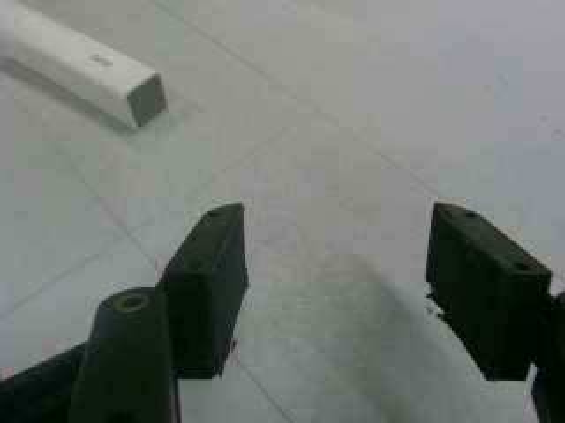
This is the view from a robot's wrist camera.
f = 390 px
distance the short white square-ended stick @ (71, 60) and pixel (90, 44)
(A) 2.1 cm
(B) 1.1 cm

B

distance pixel (97, 73) and pixel (295, 288)
(A) 11.2 cm
(B) 18.4 cm
(C) 6.8 cm

A

distance pixel (331, 296) and pixel (419, 256)
(A) 0.8 cm
(B) 3.4 cm
(C) 7.0 cm
(D) 1.7 cm

B

distance pixel (219, 221) and pixel (332, 168)
(A) 1.9 cm
(B) 3.8 cm
(C) 7.4 cm
(D) 14.6 cm

C

what is distance of pixel (219, 221) to the camera
(A) 8.7 cm
(B) 5.0 cm

A

How far back from the lens is the short white square-ended stick @ (71, 60)?
(A) 8.2 cm
(B) 15.5 cm

B

distance from camera to pixel (295, 288)?
(A) 12.2 cm
(B) 18.0 cm

A

Distance of pixel (332, 168) from the lens?
(A) 7.8 cm
(B) 15.0 cm
(C) 4.1 cm
(D) 2.1 cm

B

